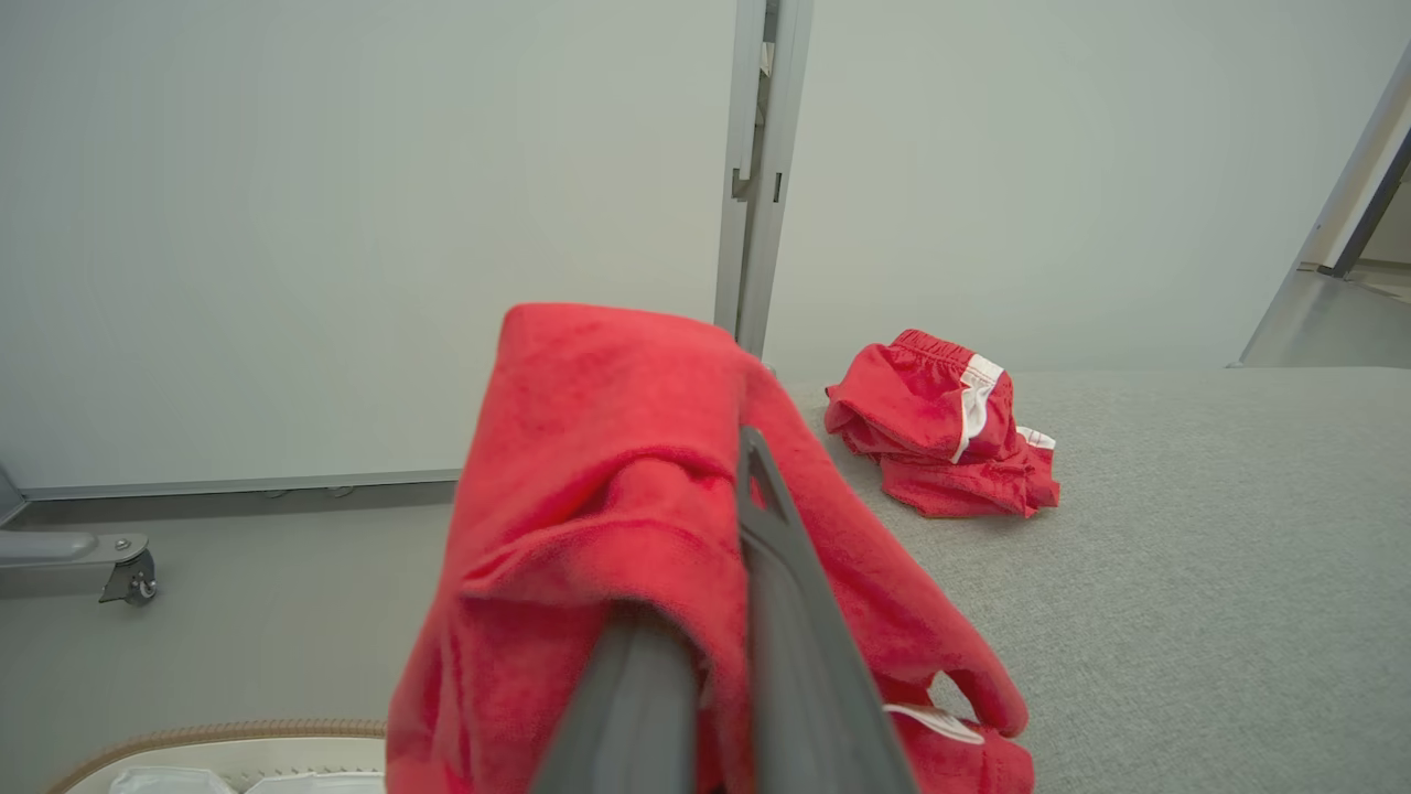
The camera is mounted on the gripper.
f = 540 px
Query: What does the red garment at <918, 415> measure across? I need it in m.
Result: 0.142 m
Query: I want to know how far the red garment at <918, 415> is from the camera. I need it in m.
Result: 0.343 m
